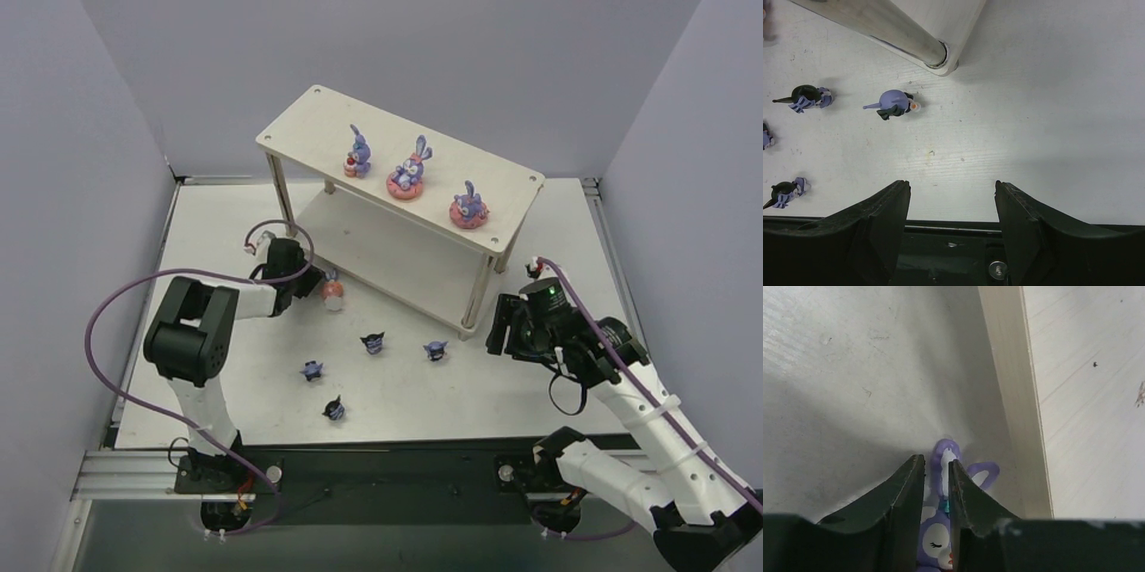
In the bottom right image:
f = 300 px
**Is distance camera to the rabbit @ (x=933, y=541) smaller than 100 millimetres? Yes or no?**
No

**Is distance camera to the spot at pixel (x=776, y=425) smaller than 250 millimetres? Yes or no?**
Yes

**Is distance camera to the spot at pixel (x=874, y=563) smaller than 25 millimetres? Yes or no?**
No

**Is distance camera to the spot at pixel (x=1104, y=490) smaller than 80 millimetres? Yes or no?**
No

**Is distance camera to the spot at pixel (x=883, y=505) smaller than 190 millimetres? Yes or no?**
Yes

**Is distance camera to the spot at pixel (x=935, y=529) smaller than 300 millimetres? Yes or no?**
Yes

